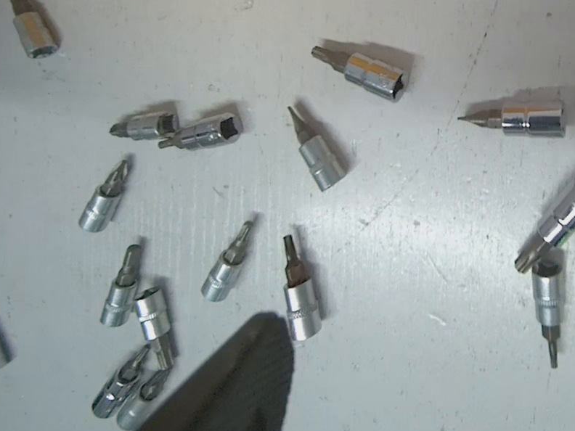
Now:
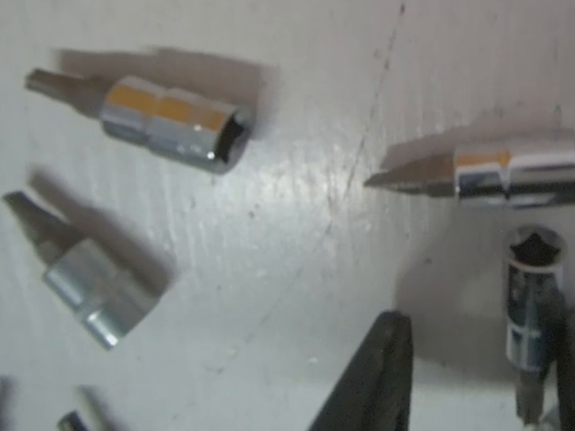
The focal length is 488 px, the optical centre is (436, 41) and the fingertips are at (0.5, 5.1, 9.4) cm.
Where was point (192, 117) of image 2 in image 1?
[384, 73]
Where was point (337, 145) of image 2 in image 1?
[446, 99]
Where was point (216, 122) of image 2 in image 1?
[394, 77]
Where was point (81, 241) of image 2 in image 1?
[316, 135]
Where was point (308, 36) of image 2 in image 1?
[440, 43]
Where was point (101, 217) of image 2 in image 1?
[324, 127]
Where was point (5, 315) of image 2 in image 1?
[266, 176]
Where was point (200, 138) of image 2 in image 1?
[387, 82]
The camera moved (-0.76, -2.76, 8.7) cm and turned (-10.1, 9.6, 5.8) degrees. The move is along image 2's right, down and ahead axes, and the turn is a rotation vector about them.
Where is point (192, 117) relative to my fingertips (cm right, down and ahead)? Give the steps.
Match in image 1: (384, 73)
Lens distortion: small
Corrected for the turn = (384, 73) rotated by (10.1, -9.6, -5.8) degrees = (298, -4)
Parallax in y = -4 − 117 = -121 px
Pixels from centre = -4 − 41 = -45 px
Depth = (focal length × move down − pixels from centre × move ahead) / parallax = (488 × (-2.76) − (-45) × 8.7) / (-121) = (-1346.88 − (-391.5)) / (-121) = -955.38 / (-121) = 7.9 cm
Right of the camera = (x − centre x) × depth / focal length = (192 − 436) × 7.9 / 488 = -4.0 cm
Down from the camera = (y − centre y) × depth / focal length = (117 − 41) × 7.9 / 488 = 1.2 cm
From the fingertips = (right, down, depth) − fingertips = (-4.0, 1.2, 7.9) − (0.5, 5.1, 9.4) = (-4.5, -3.9, -1.5) cm
Between the fingers? no
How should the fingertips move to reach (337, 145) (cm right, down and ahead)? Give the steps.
Match in image 1: (446, 99)
Lens distortion: small
Corrected for the turn = (446, 99) rotated by (10.1, -9.6, -5.8) degrees = (365, 16)
Parallax in y = 16 − 145 = -129 px
Pixels from centre = 16 − 41 = -25 px
Depth = (focal length × move down − pixels from centre × move ahead) / parallax = (488 × (-2.76) − (-25) × 8.7) / (-129) = (-1346.88 − (-217.5)) / (-129) = -1129.38 / (-129) = 8.8 cm
Right of the camera ≈ -1.8 cm
Down from the camera ≈ 1.7 cm
From the fingertips = (right, down, depth) − fingertips = (-1.8, 1.7, 8.8) − (0.5, 5.1, 9.4) = (-2.3, -3.4, -0.6) cm
Between the fingers? no
